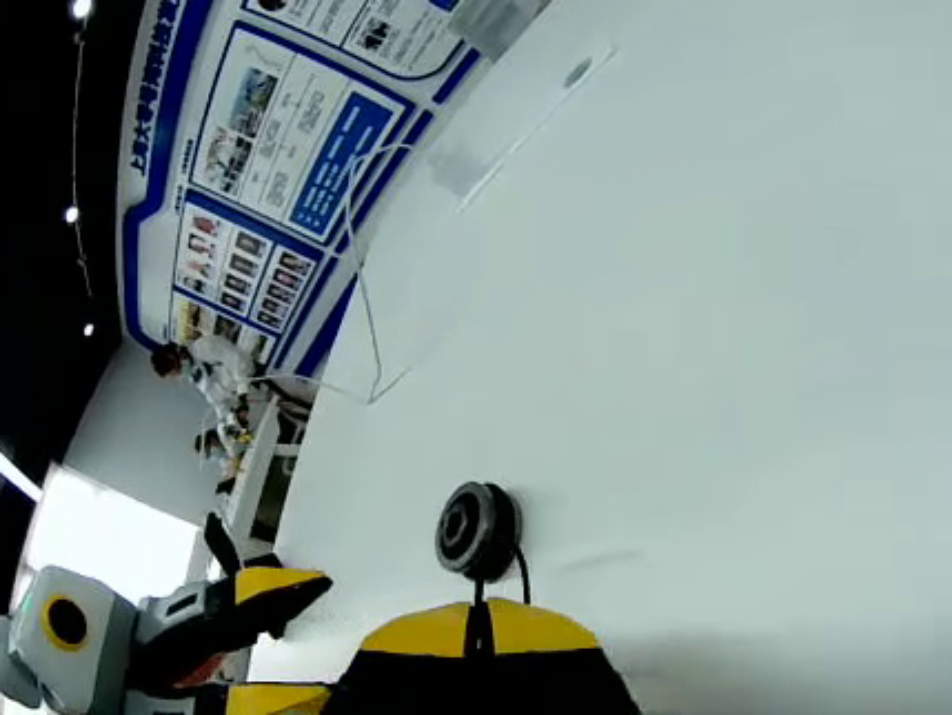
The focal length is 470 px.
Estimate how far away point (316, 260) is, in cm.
295.4
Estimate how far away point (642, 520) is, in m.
0.140
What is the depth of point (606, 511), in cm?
15.5
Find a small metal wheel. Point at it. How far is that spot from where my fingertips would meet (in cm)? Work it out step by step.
Where the fingertips would meet: at (493, 595), depth ≈ 12.5 cm
Small metal wheel: at (478, 531), depth ≈ 18.4 cm
Forward = object depth - fingertip depth = 18.4 - 12.5 = 5.9 cm
Right of the fingertips ≈ -0.4 cm
Down from the fingertips ≈ -0.1 cm
Straight-line distance = √(forward² + right² + down²) = √(5.9² + (-0.4)² + (-0.1)²) = 5.9 cm
